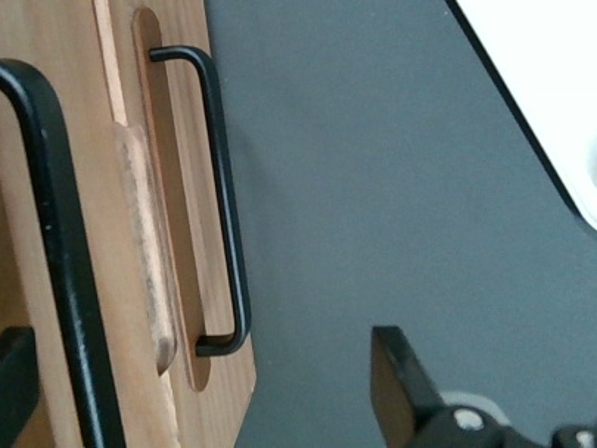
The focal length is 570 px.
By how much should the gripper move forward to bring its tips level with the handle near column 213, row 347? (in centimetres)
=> About 14.7 centimetres.
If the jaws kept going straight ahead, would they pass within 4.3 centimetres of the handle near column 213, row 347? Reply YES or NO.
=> NO.
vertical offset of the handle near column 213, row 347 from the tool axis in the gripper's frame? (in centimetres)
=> Down by 7.8 centimetres.
